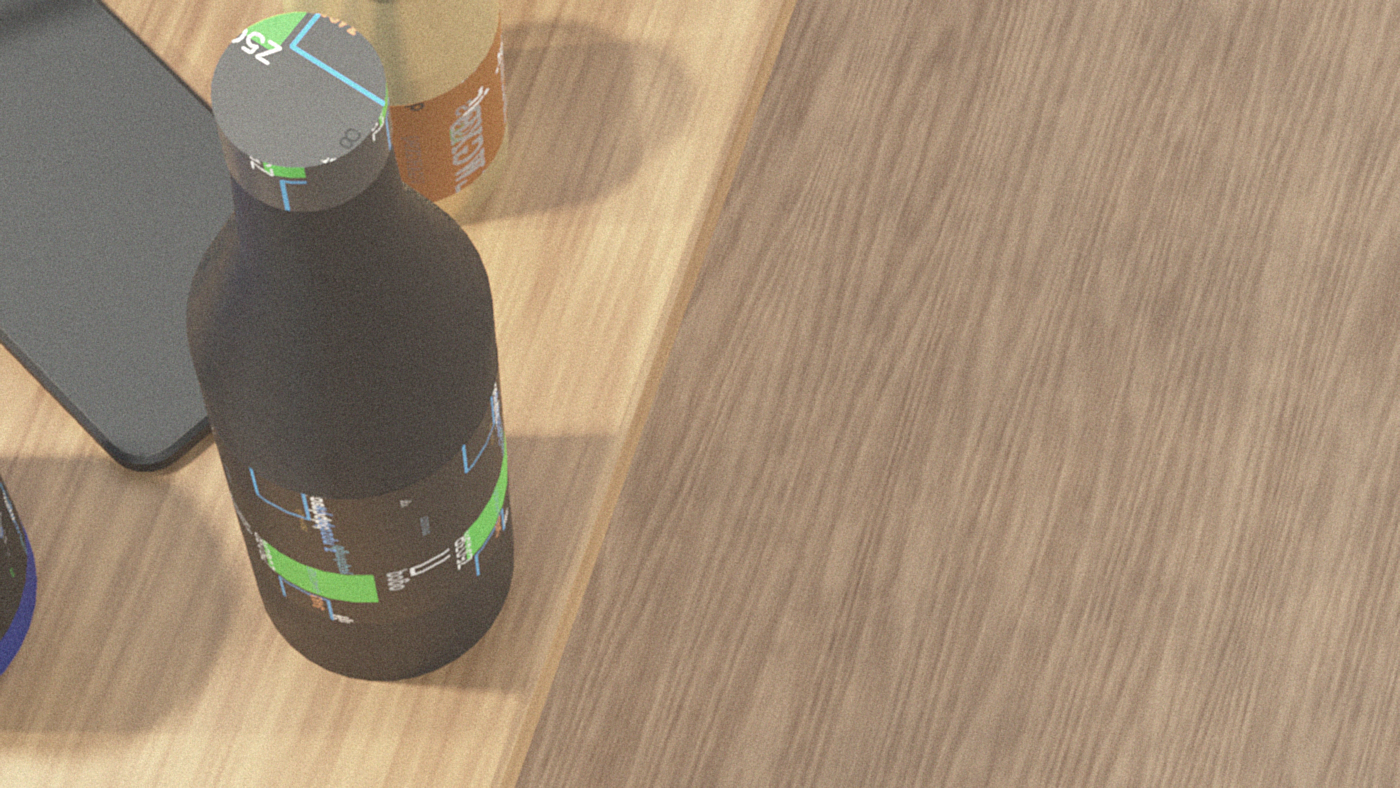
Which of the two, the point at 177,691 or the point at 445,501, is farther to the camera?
the point at 177,691

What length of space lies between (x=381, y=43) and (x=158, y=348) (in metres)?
0.103

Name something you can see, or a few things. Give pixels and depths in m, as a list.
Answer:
- bottle (349, 366): 0.656 m

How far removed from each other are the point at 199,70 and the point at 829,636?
2.623 ft

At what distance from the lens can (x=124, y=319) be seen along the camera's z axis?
32.47 inches

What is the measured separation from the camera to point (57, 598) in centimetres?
80.7

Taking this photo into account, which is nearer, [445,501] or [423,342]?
[423,342]

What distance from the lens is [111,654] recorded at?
802mm

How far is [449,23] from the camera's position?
771mm

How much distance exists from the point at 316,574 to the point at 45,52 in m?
0.183

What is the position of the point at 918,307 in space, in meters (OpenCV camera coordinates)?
(0.105, -0.041, 1.681)

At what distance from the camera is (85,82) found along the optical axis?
84.9cm

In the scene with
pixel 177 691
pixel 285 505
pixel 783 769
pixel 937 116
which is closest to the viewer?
pixel 285 505

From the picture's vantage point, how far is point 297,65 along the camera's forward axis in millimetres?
601

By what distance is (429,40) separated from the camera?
0.770 meters

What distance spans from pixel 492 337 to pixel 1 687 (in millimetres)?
180

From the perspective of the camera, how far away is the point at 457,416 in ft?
2.245

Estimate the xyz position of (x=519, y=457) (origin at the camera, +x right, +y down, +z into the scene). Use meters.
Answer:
(-0.042, 0.015, 0.823)
